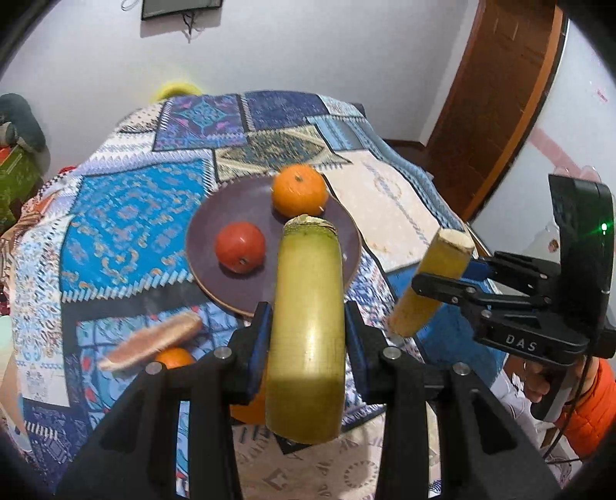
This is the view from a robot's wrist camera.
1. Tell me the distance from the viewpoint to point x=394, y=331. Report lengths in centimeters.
Maybe 20.7cm.
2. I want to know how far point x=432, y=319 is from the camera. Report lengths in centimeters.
Approximately 24.8cm.
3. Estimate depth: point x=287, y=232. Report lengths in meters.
Estimated at 0.130m.
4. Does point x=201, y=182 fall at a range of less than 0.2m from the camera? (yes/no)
No.
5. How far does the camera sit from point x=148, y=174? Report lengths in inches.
It's roughly 12.7in from the lens.
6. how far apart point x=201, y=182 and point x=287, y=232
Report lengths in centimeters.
Just about 26.3cm.
